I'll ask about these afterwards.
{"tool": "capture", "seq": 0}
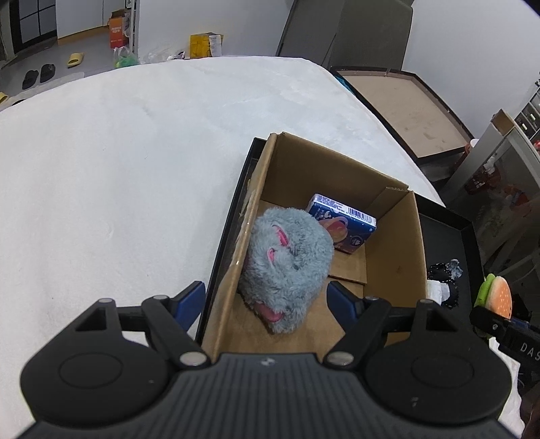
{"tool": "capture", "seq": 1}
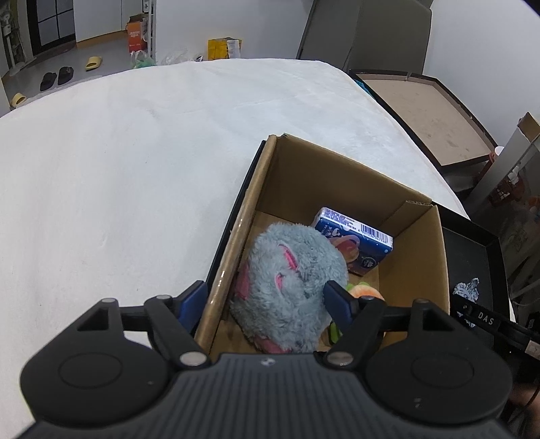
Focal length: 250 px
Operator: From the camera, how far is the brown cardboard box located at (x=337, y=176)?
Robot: 19 centimetres
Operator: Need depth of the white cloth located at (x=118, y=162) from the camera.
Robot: 26 centimetres
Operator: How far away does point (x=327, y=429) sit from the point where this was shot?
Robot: 4 centimetres
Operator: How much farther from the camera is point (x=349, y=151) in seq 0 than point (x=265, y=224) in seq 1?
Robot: 15 centimetres
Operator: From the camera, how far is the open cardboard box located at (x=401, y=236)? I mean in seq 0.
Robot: 21 centimetres
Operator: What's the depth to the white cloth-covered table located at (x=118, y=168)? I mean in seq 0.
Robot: 26 centimetres
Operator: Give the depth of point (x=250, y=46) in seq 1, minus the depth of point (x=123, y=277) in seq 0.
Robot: 94 centimetres
